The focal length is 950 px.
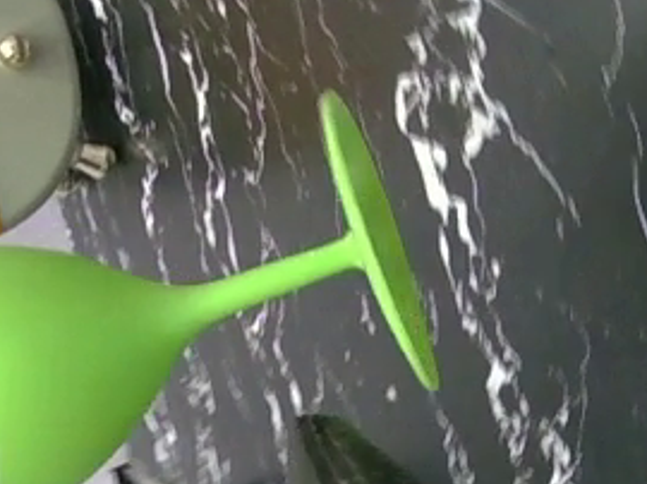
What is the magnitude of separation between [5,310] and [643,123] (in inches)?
6.54

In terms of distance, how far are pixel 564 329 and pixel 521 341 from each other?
0.022 meters

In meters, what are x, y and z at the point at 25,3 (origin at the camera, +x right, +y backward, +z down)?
(-0.194, -0.606, -0.155)

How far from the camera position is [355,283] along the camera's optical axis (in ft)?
1.312

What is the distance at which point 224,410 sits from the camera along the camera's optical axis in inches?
23.03

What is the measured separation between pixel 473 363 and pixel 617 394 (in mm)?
67

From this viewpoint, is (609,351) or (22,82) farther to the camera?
(22,82)

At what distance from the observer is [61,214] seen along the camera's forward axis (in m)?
0.844

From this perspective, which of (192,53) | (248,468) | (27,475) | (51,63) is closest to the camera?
(27,475)

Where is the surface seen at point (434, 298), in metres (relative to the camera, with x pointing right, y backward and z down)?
(0.040, -0.353, 0.021)

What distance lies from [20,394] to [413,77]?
17.9 cm

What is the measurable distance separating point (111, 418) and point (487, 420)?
155mm

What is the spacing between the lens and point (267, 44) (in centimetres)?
42.0

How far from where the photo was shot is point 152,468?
0.775 m

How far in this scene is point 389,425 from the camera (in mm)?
402

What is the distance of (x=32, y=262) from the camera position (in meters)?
0.235

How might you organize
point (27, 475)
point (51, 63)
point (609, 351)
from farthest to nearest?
point (51, 63)
point (609, 351)
point (27, 475)

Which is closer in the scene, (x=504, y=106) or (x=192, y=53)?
(x=504, y=106)

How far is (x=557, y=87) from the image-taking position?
0.907 ft

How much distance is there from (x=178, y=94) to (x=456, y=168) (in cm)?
24.2

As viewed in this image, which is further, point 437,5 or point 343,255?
point 437,5

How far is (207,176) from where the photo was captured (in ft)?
1.697

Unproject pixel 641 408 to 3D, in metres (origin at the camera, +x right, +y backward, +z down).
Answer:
(0.088, -0.275, 0.047)
